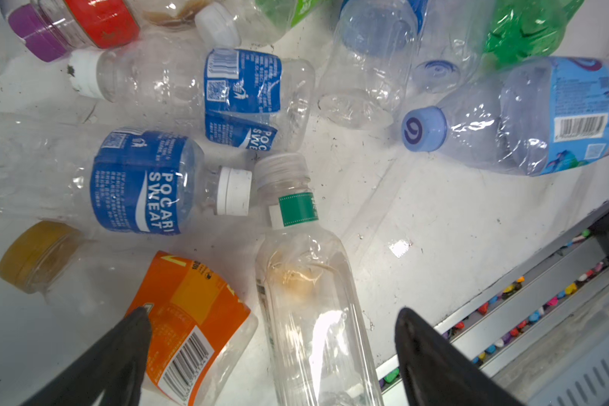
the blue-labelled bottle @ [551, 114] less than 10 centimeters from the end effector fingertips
No
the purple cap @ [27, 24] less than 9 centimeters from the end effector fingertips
No
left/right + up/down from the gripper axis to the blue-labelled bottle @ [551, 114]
22.1 centimeters right and 3.9 centimeters up
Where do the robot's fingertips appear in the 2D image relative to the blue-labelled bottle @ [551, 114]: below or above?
Below
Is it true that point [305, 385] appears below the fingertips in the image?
Yes
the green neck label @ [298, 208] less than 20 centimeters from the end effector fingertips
Yes
